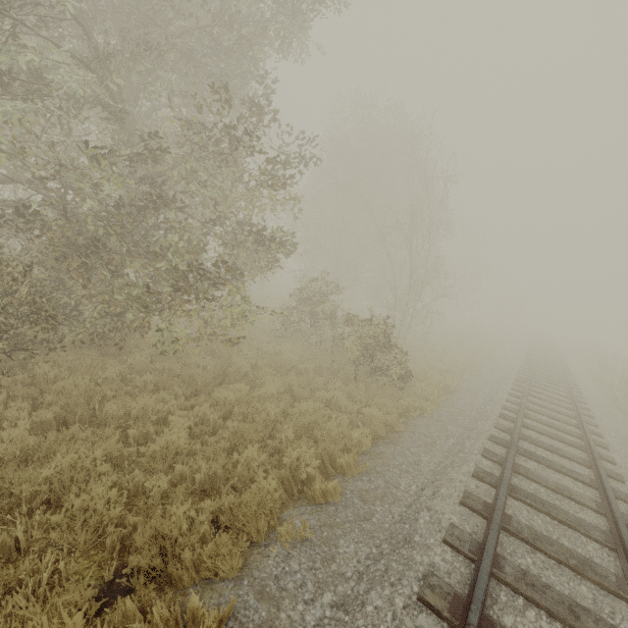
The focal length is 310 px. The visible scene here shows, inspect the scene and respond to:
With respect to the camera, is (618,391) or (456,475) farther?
(618,391)

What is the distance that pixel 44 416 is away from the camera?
17.0 feet

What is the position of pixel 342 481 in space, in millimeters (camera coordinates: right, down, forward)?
(473, 2733, 5129)

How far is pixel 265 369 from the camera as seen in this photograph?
30.9 ft

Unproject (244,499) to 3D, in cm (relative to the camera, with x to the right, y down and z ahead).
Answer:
(-85, 229, 387)

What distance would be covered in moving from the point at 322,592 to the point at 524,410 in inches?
356

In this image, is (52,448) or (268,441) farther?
(268,441)

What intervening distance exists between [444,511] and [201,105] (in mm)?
8520

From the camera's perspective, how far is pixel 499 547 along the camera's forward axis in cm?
412

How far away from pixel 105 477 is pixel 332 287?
10704 millimetres

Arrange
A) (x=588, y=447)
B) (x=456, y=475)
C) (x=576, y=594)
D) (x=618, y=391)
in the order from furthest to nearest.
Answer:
(x=618, y=391), (x=588, y=447), (x=456, y=475), (x=576, y=594)

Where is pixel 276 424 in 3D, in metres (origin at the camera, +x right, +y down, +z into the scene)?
(-0.81, 2.36, 6.71)

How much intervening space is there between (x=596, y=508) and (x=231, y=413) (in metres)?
6.96

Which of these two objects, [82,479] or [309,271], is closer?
[82,479]

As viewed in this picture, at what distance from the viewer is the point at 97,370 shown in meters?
6.72

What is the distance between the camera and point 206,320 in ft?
26.4

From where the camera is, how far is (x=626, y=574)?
4.04m

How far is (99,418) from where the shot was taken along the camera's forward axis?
5852 millimetres

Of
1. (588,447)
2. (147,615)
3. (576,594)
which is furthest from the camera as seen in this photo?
(588,447)

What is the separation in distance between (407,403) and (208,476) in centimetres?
580

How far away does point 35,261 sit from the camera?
7.26 metres

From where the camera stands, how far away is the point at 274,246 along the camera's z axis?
8383mm

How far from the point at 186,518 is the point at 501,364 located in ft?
58.6
